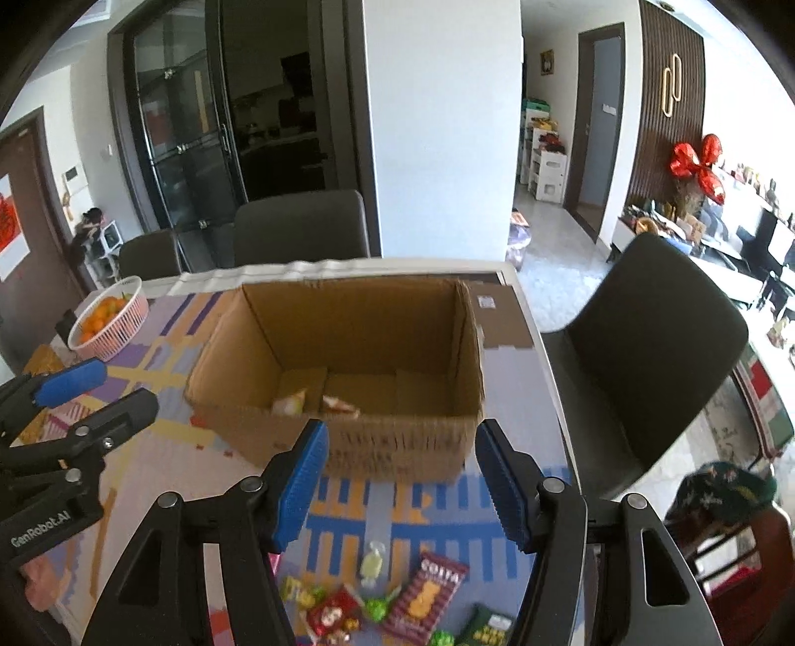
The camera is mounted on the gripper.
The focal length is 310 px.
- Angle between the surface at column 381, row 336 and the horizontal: 87°
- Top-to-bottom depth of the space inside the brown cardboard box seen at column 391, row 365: 14.4 centimeters
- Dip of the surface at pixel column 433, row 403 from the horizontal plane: 5°
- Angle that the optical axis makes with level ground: 42°
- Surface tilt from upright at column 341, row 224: 25°
